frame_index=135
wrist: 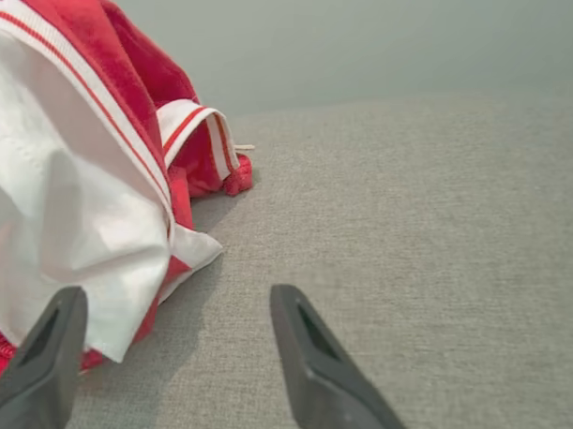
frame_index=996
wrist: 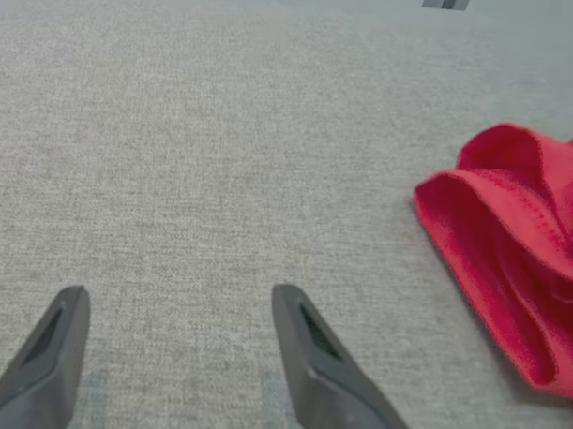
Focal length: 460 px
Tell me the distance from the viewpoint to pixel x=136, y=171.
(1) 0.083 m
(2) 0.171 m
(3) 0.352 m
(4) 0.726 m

(2) 0.171 m

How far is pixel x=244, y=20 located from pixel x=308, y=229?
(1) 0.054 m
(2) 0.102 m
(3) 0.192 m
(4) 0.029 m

(3) 0.192 m

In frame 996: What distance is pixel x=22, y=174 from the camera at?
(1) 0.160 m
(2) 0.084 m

(1) 0.160 m

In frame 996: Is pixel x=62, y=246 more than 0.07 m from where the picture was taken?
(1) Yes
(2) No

(1) Yes

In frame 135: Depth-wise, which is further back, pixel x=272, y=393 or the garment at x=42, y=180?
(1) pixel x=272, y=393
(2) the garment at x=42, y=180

(1) pixel x=272, y=393

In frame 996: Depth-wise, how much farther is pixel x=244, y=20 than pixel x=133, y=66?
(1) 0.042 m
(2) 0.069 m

(2) 0.069 m

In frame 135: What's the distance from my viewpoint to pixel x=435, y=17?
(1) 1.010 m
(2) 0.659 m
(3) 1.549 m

(2) 0.659 m

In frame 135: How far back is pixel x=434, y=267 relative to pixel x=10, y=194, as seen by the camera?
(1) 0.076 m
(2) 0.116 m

(2) 0.116 m

